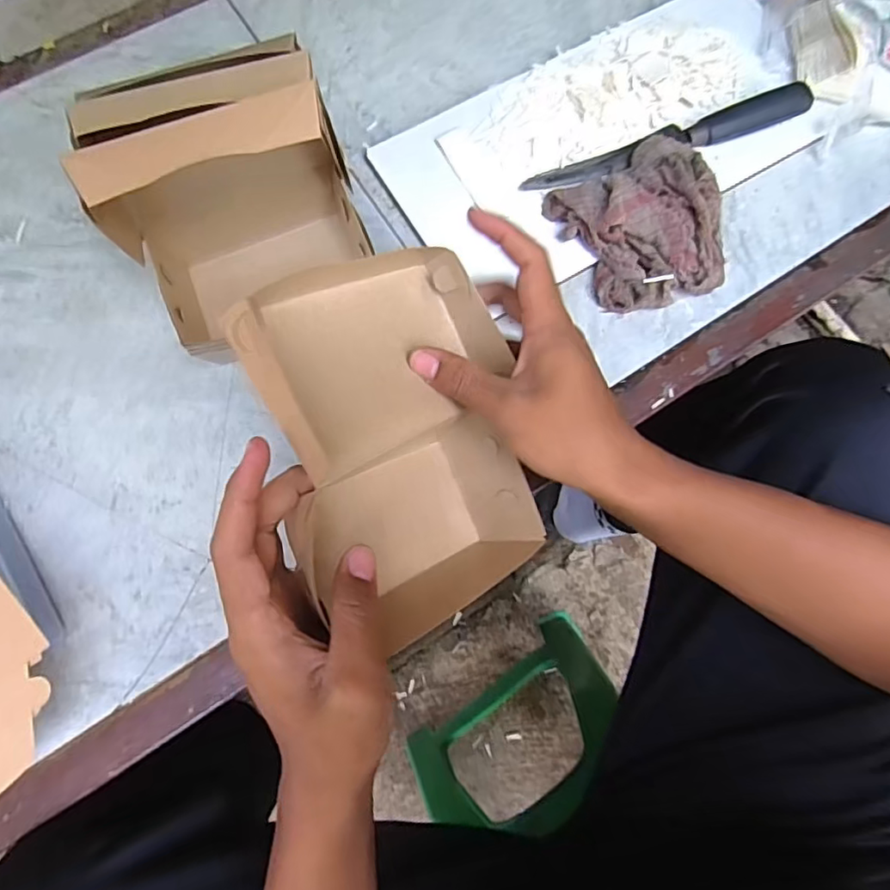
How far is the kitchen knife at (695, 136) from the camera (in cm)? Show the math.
Edge pixels: (526, 191), (811, 90)
Physical span across the view ≈ 25.1 cm
Apparent span = √((811 − 526)² + (191 − 90)²) = 302 px
Focal length ≈ 580 px
Depth = focal length × physical span / apparent span = 580 × 25.1 / 302 = 48.2 cm
